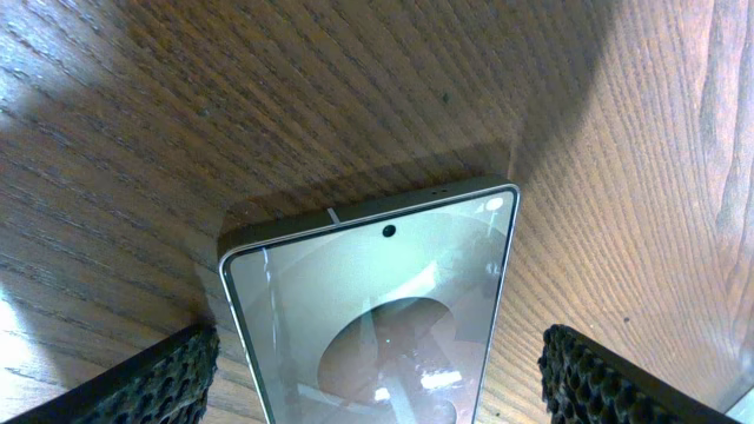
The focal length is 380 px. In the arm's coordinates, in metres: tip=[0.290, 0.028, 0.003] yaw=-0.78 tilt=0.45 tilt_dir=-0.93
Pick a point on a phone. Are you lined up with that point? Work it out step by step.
Phone: pixel (362, 283)
Spot straight below the gripper: (357, 316)
Gap right in the picture ≈ 0.001 m
Gap up in the picture ≈ 0.011 m
Picture right, in the arm's axes = (cos(yaw), sin(yaw)) = (cos(-0.78), sin(-0.78)) = (0.711, -0.703)
Picture up, in the arm's axes = (-sin(yaw), cos(yaw)) = (0.703, 0.711)
Move = gap right × picture right + gap up × picture up = 0.001 × (0.711, -0.703) + 0.011 × (0.703, 0.711) = (0.008, 0.007) m
New position = tip + move = (0.290, 0.028) + (0.008, 0.007) = (0.298, 0.035) m
Length of the move = √(0.008² + 0.007²) = 0.011 m
Lined up (within 0.02 m)? 0.011 < 0.02, so yes
